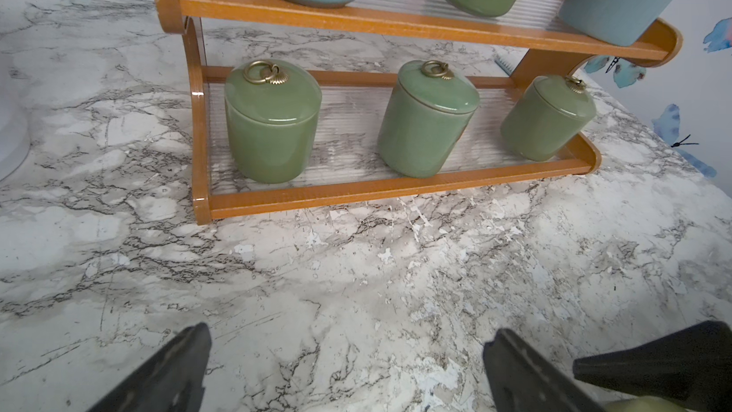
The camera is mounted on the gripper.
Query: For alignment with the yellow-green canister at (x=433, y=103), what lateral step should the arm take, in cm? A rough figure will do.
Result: Right 8 cm
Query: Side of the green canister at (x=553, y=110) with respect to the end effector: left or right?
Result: Right
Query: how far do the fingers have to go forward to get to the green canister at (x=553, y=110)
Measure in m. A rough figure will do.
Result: 0.26 m
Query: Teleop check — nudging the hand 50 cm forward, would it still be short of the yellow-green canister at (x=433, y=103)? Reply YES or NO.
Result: NO
